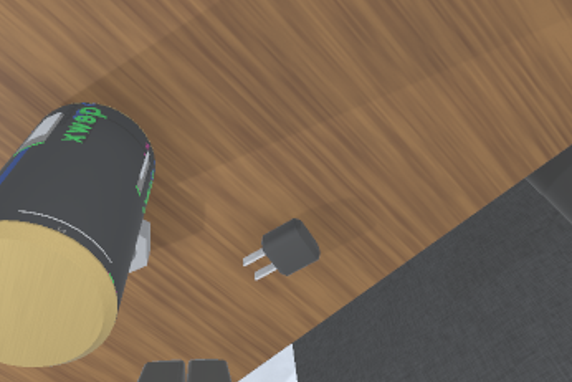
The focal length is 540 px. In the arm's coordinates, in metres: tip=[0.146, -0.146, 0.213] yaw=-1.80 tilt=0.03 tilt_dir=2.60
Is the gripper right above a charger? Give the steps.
Charger: pixel (286, 248)
Going straight down, the gripper lands at: (213, 83)
Offset right in the image ≈ 0.038 m
Offset up in the image ≈ -0.093 m
Image right, in the arm's axes = (cos(yaw), sin(yaw)) = (cos(-1.80), sin(-1.80)) = (-0.227, -0.974)
Image up, in the arm's axes = (-sin(yaw), cos(yaw)) = (0.974, -0.227)
Move = offset right × image right + offset up × image up = 0.038 × (-0.227, -0.974) + (-0.093) × (0.974, -0.227) = (-0.099, -0.016) m
Goal = tip + move = (0.146, -0.146) + (-0.099, -0.016) = (0.047, -0.162) m
Distance to move = √((-0.099)² + (-0.016)²) = 0.100 m
Lined up (within 0.02 m)? 0.100 ≥ 0.02, so no
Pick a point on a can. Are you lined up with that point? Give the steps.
Can: pixel (47, 242)
Going straight down, the gripper lands at: (213, 83)
Offset right in the image ≈ -0.051 m
Offset up in the image ≈ -0.014 m
Image right, in the arm's axes = (cos(yaw), sin(yaw)) = (cos(-1.80), sin(-1.80)) = (-0.227, -0.974)
Image up, in the arm's axes = (-sin(yaw), cos(yaw)) = (0.974, -0.227)
Move = offset right × image right + offset up × image up = -0.051 × (-0.227, -0.974) + (-0.014) × (0.974, -0.227) = (-0.002, 0.053) m
Goal = tip + move = (0.146, -0.146) + (-0.002, 0.053) = (0.144, -0.093) m
Distance to move = √((-0.002)² + 0.053²) = 0.053 m
Lined up (within 0.02 m)? 0.053 ≥ 0.02, so no
